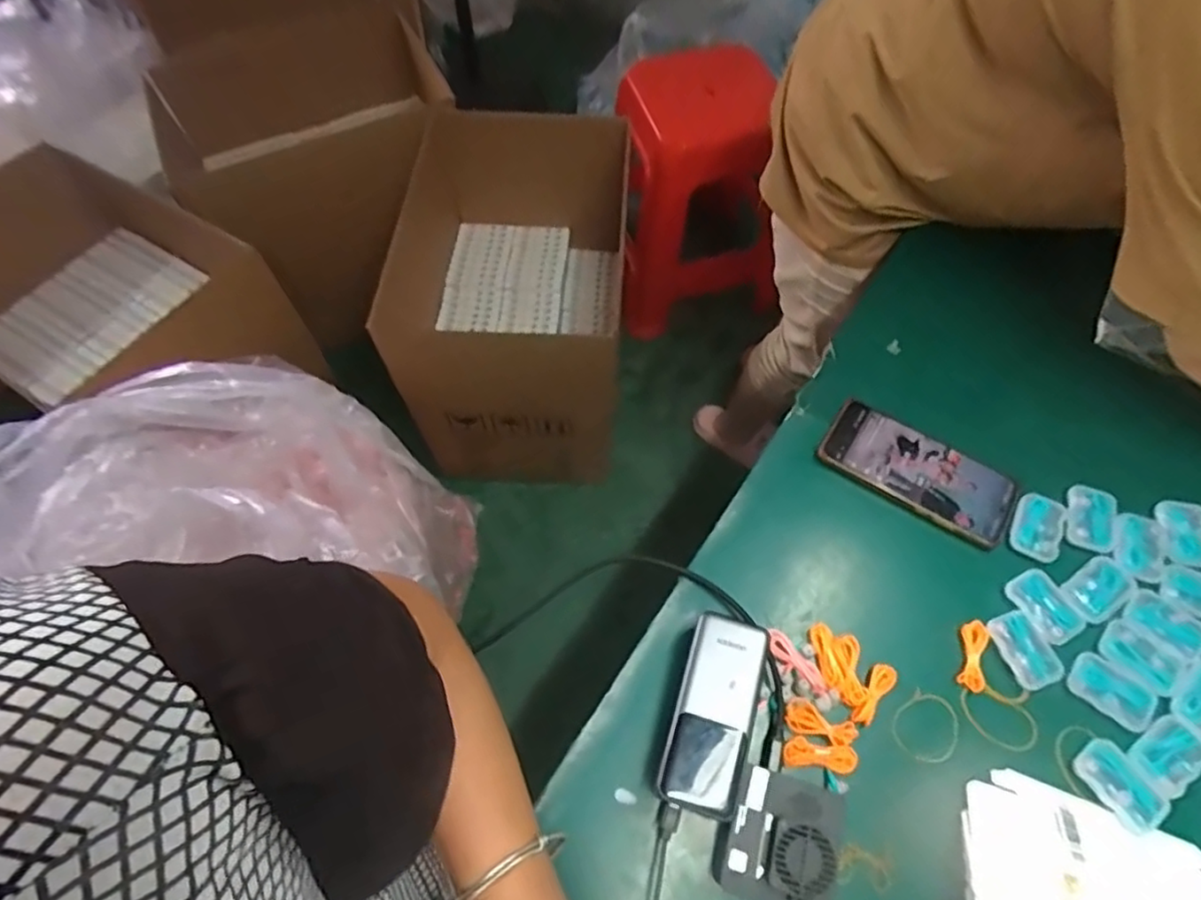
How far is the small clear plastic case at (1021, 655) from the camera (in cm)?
50.1
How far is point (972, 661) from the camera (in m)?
0.499
